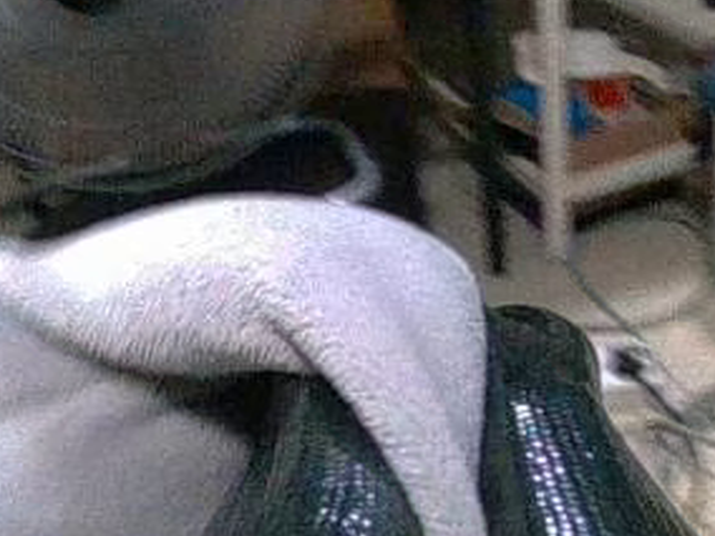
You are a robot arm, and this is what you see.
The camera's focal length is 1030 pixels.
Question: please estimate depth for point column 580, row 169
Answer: ~52 in

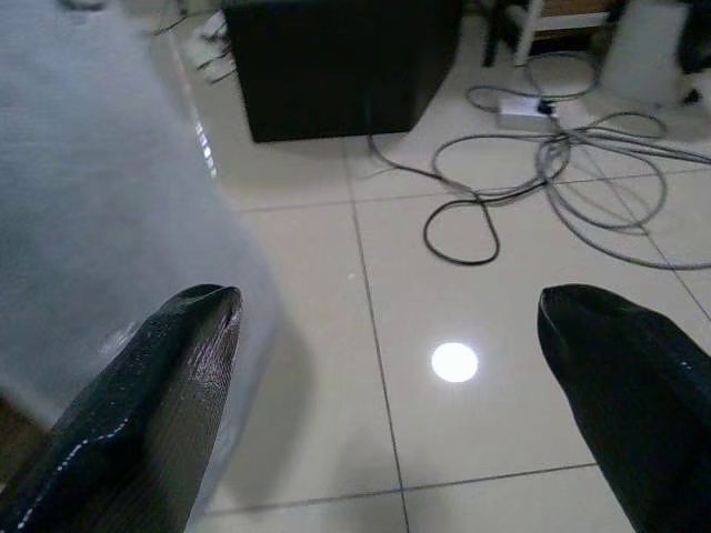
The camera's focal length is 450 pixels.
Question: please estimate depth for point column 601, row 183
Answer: ~36 in

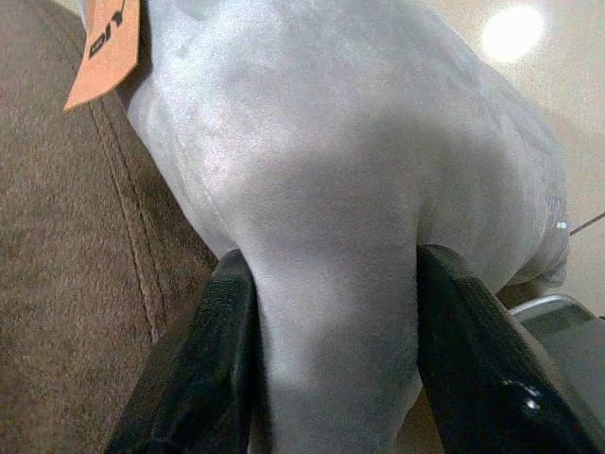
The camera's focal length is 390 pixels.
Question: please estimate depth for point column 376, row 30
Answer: ~4 in

